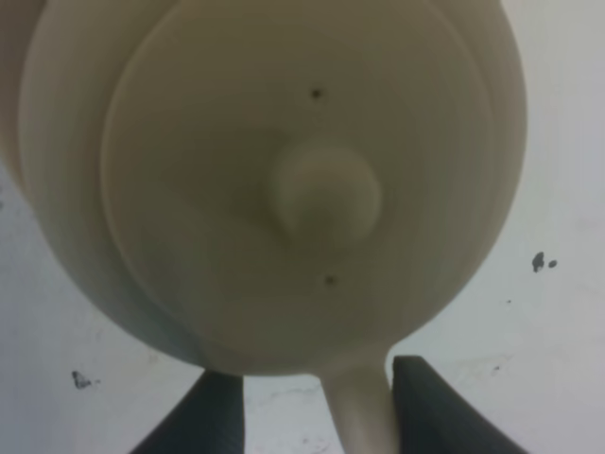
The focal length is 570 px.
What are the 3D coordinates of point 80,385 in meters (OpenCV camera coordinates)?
(-0.068, 0.046, 0.174)

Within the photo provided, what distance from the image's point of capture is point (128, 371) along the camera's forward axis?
175 mm

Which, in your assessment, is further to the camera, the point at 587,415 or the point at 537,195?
the point at 587,415

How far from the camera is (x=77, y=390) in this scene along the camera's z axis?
0.572 feet

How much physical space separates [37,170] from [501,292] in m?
0.141

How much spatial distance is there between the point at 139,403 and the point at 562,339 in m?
0.146

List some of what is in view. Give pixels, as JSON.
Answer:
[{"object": "teapot", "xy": [218, 142]}, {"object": "handle", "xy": [364, 416]}]

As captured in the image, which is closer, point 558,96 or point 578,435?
point 558,96

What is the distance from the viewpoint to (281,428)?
0.201m

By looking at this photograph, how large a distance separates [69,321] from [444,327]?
11.6 cm

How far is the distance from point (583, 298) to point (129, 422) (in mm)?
156

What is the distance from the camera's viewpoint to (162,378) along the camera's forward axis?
0.179m

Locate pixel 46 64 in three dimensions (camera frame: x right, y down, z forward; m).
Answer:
(-0.056, -0.036, 0.125)

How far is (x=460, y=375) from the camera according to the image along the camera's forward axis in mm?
205

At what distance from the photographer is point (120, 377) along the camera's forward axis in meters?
0.175

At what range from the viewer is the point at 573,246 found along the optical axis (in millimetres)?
184

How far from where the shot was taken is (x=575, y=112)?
0.158 m
